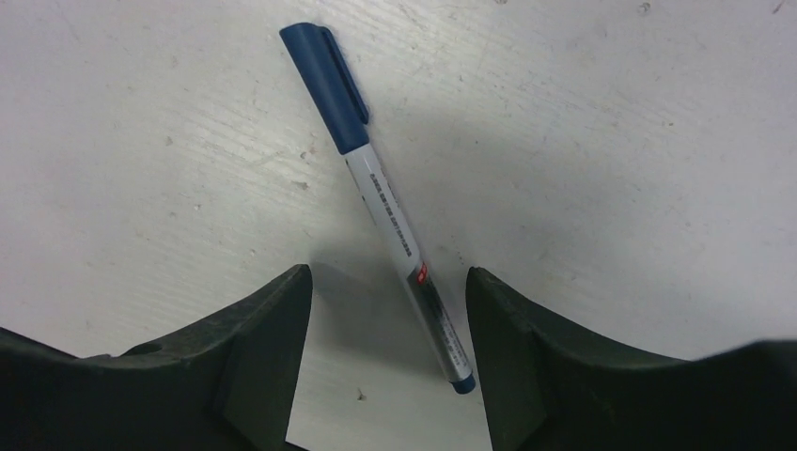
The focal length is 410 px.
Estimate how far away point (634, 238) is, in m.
0.143
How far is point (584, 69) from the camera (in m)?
0.129
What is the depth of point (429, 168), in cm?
14.1
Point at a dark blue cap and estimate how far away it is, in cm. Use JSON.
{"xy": [308, 39], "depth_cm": 12.5}
